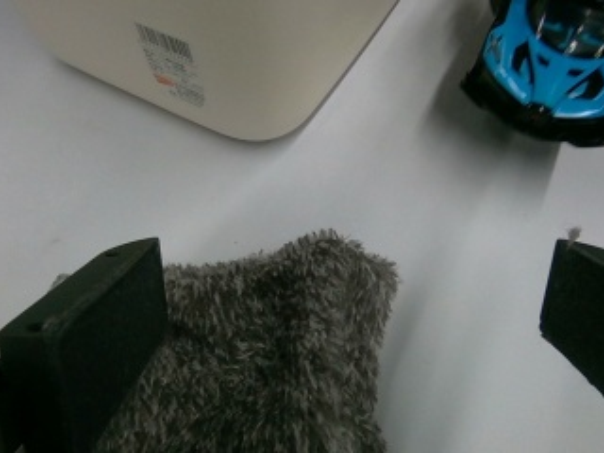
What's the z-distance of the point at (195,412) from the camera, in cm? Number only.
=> 12.0
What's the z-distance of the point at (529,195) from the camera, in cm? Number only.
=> 19.7
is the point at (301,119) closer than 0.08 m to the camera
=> No
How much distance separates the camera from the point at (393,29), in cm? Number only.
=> 25.5
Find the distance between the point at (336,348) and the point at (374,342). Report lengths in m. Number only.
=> 0.032
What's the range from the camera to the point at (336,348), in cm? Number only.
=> 11.5
